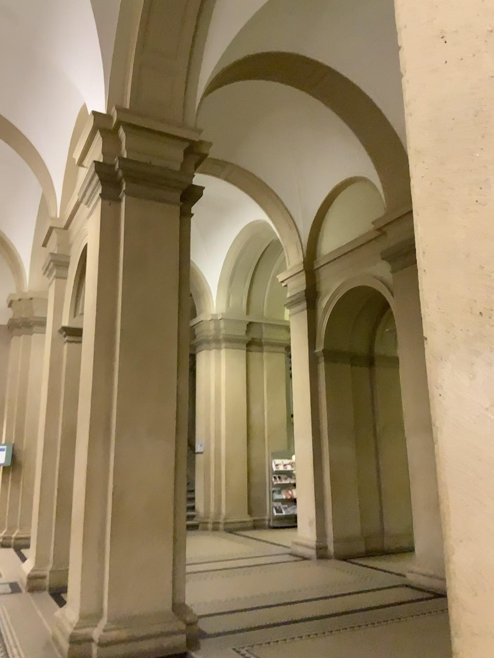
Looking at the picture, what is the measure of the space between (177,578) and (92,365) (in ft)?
6.58

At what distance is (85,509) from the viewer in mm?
4570

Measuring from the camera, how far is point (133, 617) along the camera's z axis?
14.4 ft

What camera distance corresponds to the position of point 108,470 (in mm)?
4617

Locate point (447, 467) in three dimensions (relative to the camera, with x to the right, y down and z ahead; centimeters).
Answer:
(47, 34, 127)

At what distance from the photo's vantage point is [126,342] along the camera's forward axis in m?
4.87

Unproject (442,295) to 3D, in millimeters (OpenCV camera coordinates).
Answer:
(480, -64, 1337)

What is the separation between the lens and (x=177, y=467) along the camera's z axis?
4.91 m

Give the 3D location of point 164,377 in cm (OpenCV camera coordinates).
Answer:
(-72, 50, 485)

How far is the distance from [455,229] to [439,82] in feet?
1.33

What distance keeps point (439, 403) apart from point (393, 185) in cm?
91

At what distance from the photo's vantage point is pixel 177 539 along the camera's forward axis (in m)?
4.83

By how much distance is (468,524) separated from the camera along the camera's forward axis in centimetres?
120

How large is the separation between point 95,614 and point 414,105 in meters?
4.41

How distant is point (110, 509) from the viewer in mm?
4531

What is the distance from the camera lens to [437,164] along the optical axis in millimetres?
1382
